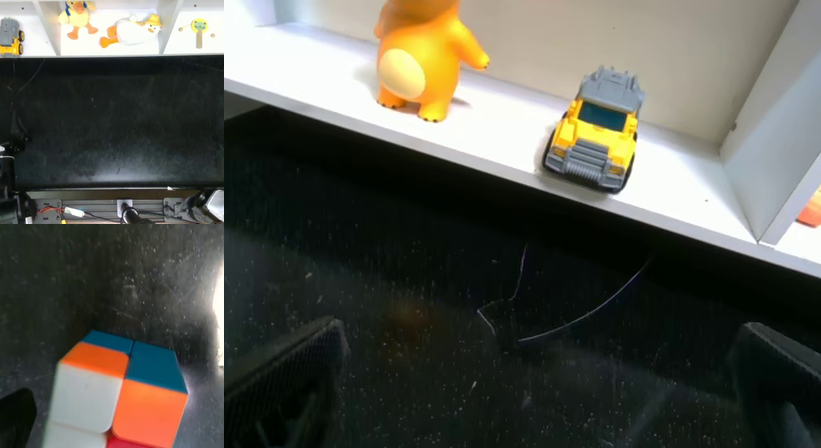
Input: how far from the cube seen at (x=121, y=395) are the gripper tips right now
[cm] Round it. Reply in plain English.
Output: 2 cm away.
